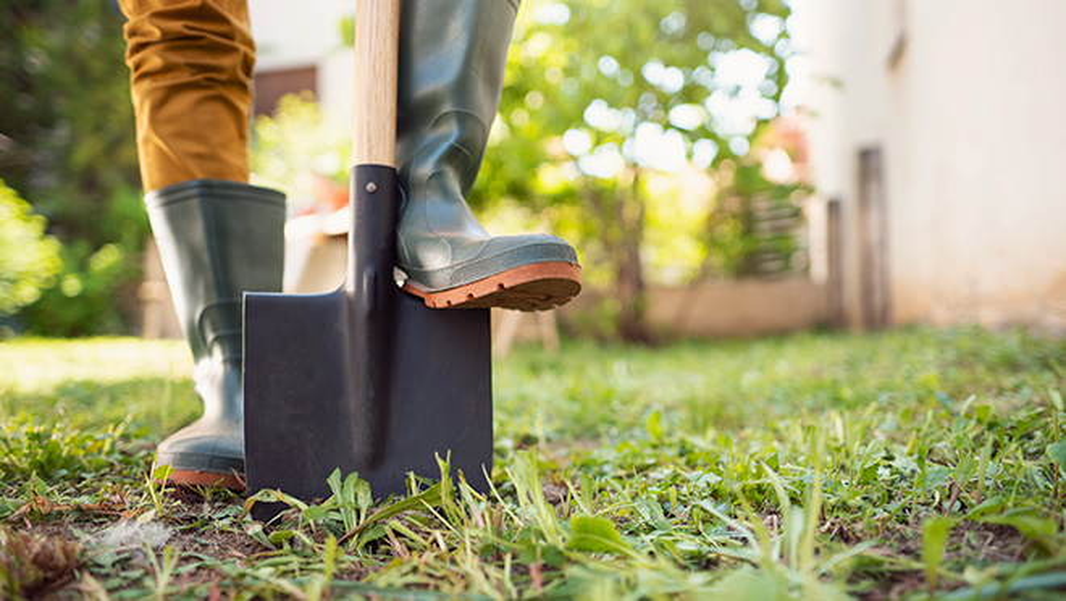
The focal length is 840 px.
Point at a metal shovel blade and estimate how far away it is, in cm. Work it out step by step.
Pixel: (364, 374)
Opposite edges: (325, 496), (393, 170)
Size in pixels = √((393 − 325)² + (496 − 170)²) = 333 px
Real size ≈ 30.4 cm
Depth = focal length × real size / size in pixels = 840 × 30.4 / 333 = 76.7 cm
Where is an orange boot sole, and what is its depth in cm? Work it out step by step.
Pixel: (511, 289)
Opposite edges: (404, 289), (580, 281)
Size in pixels = √((580 − 404)² + (289 − 281)²) = 176 px
Real size ≈ 15.2 cm
Depth = focal length × real size / size in pixels = 840 × 15.2 / 176 = 72.5 cm
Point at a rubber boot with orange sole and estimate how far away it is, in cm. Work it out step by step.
Pixel: (210, 309)
Opposite edges: (207, 483), (220, 183)
Size in pixels = √((220 − 207)² + (483 − 183)²) = 300 px
Real size ≈ 31.0 cm
Depth = focal length × real size / size in pixels = 840 × 31.0 / 300 = 86.8 cm
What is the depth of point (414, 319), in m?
0.79
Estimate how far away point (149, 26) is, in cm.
85.4
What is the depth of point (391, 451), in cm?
76.3
